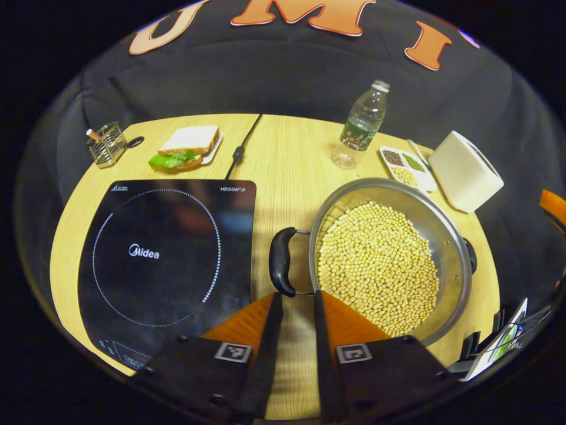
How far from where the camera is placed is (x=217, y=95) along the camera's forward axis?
41.9 centimetres

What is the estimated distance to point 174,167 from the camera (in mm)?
291

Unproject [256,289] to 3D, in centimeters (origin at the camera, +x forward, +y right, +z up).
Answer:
(19.5, -3.1, -9.8)

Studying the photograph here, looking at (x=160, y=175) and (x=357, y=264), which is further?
(x=160, y=175)

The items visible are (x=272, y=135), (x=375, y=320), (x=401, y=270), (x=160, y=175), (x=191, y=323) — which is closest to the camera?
(x=191, y=323)

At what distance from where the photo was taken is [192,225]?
0.201 m

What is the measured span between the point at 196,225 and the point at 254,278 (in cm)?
9.6

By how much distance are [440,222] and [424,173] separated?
21.5 centimetres

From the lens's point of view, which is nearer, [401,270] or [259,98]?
[401,270]

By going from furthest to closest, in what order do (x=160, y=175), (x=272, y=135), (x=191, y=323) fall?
(x=272, y=135), (x=160, y=175), (x=191, y=323)

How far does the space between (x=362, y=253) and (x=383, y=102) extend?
269mm

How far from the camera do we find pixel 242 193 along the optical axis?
9.27 inches

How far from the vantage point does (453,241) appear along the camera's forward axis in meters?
0.198

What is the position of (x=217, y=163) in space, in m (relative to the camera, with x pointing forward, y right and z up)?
(0.324, -0.121, 0.103)

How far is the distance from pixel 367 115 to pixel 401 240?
230 millimetres

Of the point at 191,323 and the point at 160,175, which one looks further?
the point at 160,175

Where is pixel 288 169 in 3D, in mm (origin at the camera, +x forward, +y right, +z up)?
(326, 9, 86)

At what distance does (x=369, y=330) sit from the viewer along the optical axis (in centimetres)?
7.5

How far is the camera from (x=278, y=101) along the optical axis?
44.7 cm

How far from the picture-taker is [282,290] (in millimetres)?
154

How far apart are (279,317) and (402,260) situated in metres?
0.205

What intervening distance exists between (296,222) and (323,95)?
16.73 inches

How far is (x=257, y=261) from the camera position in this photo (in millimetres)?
217
